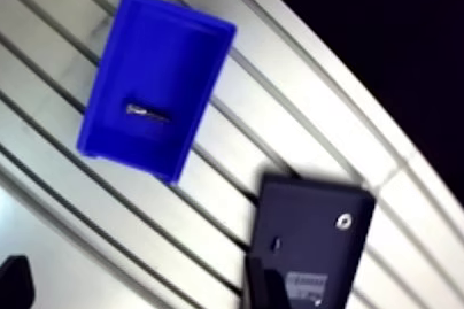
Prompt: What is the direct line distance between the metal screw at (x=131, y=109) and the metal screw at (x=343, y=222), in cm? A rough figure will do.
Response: 27cm

